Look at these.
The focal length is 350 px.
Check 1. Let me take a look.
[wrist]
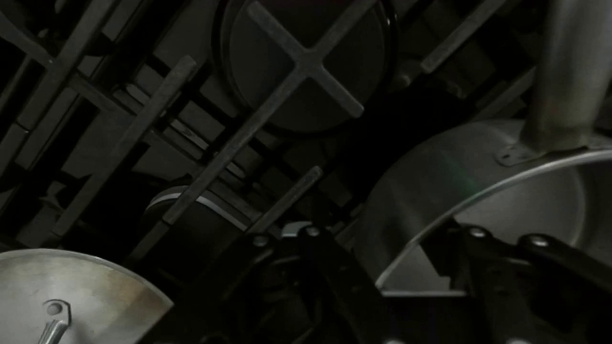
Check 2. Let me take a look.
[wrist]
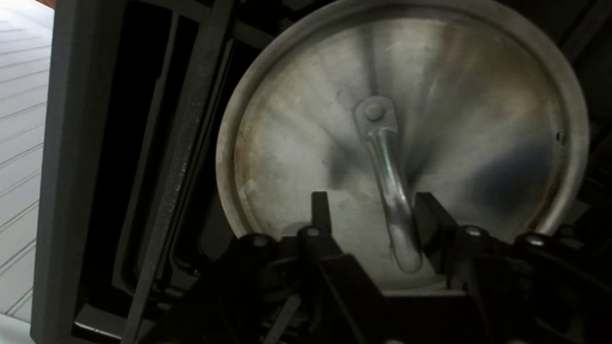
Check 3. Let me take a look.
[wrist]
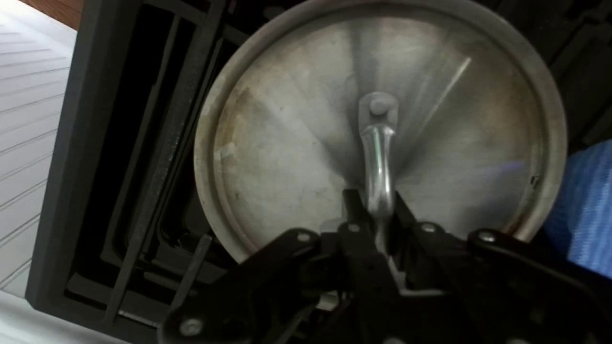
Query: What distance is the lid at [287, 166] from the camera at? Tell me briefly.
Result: 7.5 inches or so.
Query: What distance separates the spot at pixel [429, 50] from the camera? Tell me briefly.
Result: I'd estimate 6.8 inches.
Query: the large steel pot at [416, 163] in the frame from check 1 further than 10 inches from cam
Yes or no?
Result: No
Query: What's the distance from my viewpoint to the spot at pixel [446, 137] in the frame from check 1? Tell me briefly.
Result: The spot at pixel [446, 137] in the frame from check 1 sits about 7.3 inches away.
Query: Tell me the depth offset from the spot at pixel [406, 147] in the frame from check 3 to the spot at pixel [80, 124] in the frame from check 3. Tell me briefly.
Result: The spot at pixel [80, 124] in the frame from check 3 is 2.1 inches farther back.
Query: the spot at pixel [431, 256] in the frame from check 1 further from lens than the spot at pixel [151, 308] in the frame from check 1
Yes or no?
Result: No
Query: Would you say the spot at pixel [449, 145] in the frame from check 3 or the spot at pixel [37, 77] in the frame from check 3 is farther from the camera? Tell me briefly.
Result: The more distant is the spot at pixel [37, 77] in the frame from check 3.
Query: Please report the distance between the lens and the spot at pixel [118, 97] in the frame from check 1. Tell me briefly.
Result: 9.2 inches from the camera.
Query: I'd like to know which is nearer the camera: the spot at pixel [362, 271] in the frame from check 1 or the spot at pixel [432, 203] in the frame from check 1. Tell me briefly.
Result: The spot at pixel [362, 271] in the frame from check 1 sits closer.
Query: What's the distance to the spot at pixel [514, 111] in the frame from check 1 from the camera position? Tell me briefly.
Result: Maybe 9.7 inches.
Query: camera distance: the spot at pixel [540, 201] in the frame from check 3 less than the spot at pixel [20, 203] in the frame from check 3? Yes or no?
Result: Yes
